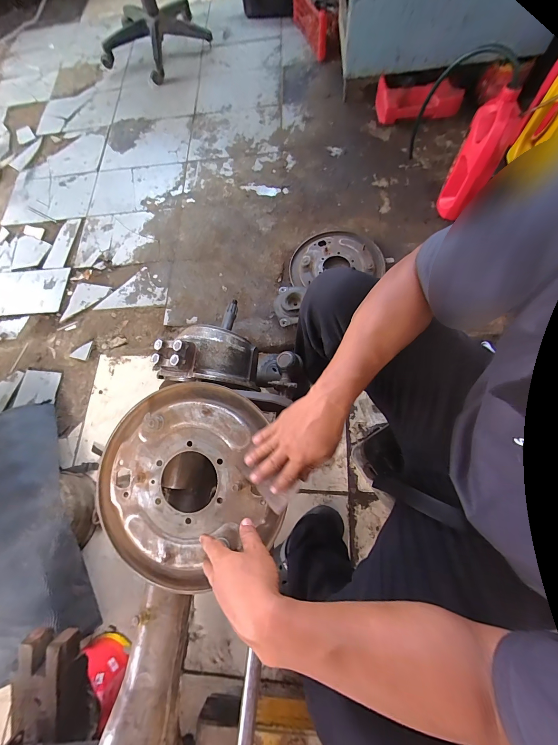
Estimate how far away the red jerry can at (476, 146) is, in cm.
73.6
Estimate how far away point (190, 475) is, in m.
0.421
